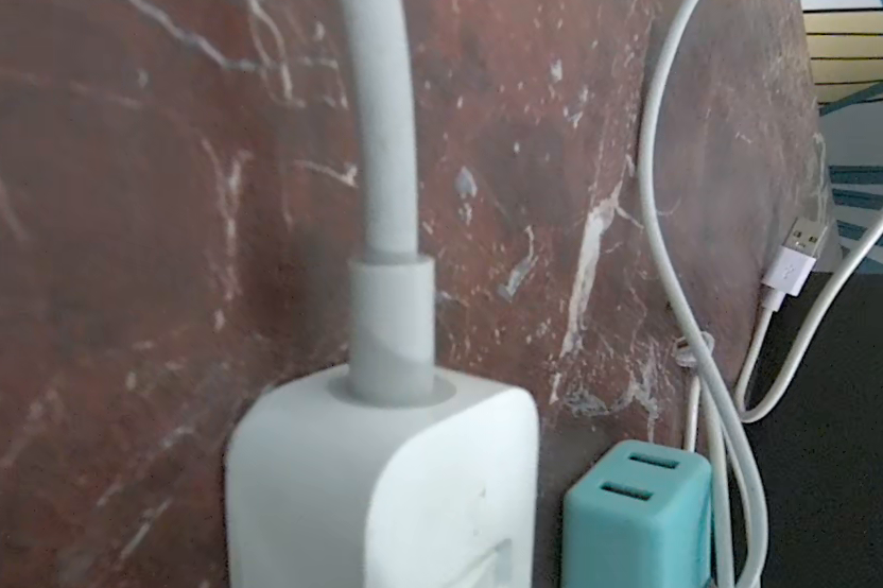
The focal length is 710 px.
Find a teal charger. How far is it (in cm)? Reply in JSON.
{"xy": [638, 507], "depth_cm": 16.7}
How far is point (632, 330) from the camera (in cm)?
19.8
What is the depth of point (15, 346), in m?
0.071
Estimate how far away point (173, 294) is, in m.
0.084
